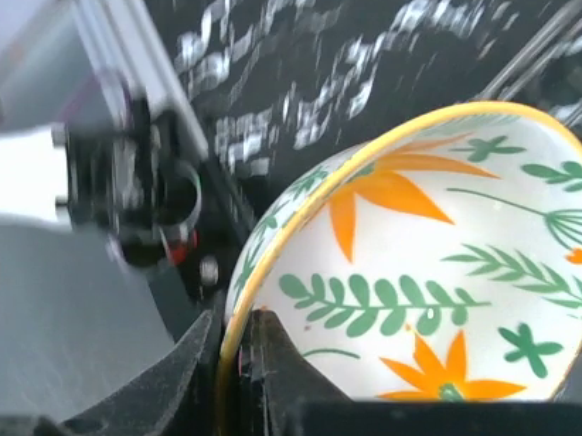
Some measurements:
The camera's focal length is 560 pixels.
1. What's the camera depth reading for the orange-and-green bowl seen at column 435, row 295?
The distance between the lens and the orange-and-green bowl seen at column 435, row 295 is 19 cm.
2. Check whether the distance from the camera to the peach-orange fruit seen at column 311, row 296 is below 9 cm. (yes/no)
The camera can't see the peach-orange fruit from here.
